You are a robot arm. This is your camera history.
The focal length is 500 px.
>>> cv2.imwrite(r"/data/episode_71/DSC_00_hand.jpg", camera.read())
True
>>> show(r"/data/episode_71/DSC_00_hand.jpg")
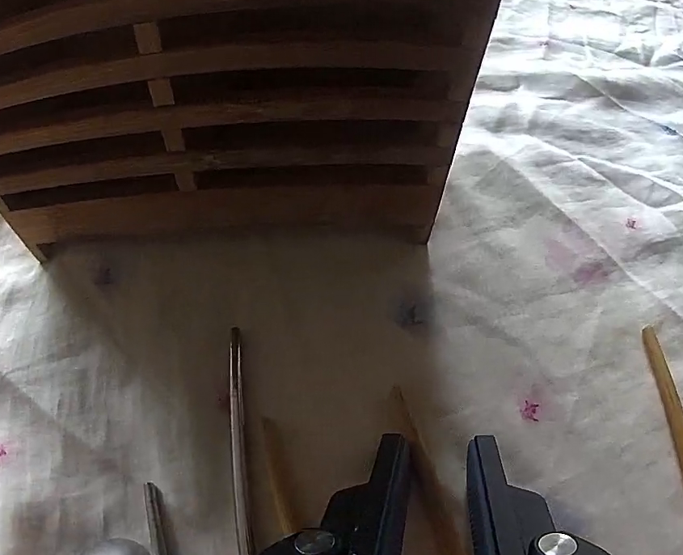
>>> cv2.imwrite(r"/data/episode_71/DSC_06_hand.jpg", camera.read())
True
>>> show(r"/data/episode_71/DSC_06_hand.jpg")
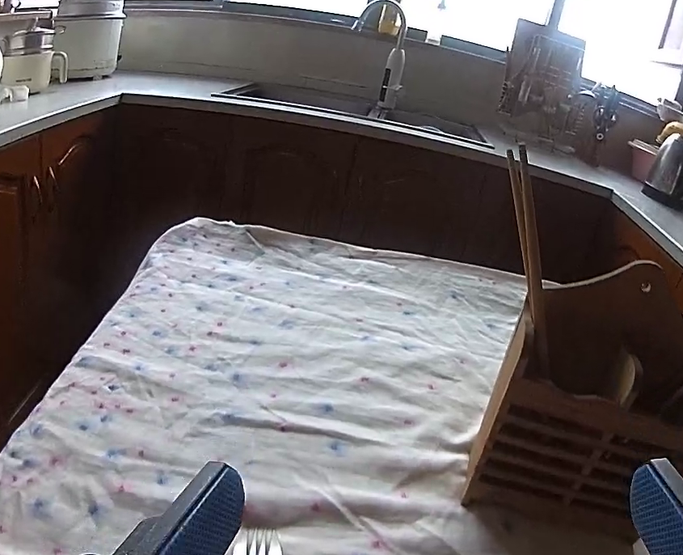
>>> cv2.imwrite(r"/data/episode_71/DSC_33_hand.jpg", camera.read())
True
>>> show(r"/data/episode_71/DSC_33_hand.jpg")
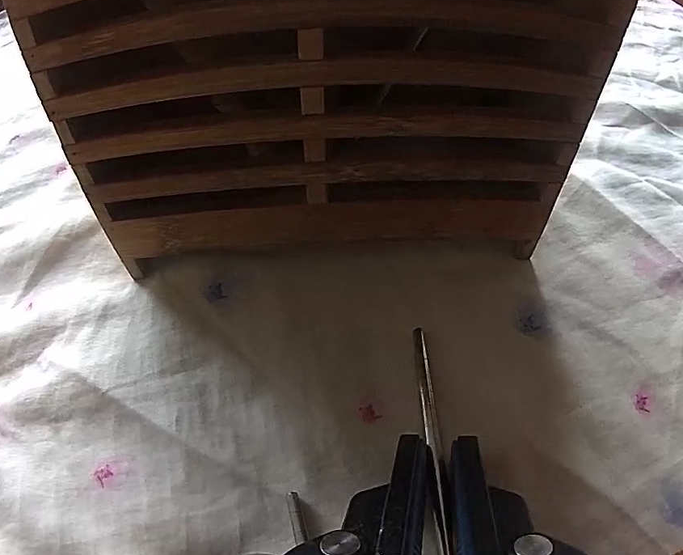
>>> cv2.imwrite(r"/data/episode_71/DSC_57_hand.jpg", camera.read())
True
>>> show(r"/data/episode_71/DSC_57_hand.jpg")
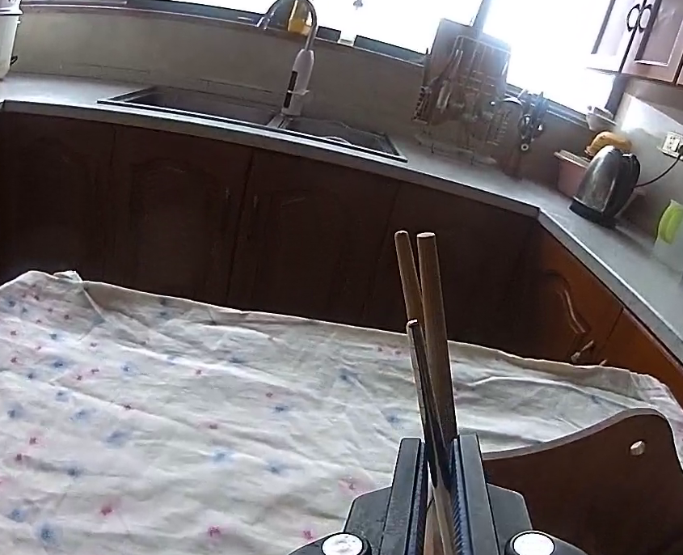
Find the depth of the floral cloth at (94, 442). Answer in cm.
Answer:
31.0
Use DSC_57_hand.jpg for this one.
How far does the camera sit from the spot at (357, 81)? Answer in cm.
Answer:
157.7
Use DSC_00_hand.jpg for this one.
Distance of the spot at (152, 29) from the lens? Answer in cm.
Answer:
9.2
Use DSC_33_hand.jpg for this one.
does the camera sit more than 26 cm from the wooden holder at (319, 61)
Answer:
No.
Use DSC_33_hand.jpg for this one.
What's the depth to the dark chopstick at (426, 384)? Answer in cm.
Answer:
13.5
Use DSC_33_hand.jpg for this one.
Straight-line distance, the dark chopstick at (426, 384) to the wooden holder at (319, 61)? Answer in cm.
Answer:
8.9
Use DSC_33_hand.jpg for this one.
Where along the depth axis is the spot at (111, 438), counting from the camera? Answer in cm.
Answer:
12.7
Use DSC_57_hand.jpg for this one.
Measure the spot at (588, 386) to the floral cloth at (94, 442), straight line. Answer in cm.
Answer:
50.4
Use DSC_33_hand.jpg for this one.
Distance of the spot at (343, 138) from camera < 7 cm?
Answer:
No.
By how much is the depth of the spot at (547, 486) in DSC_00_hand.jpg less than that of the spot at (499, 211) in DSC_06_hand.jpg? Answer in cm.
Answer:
119.5
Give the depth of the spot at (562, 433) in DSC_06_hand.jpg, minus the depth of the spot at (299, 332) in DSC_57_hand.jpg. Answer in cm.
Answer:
-20.5
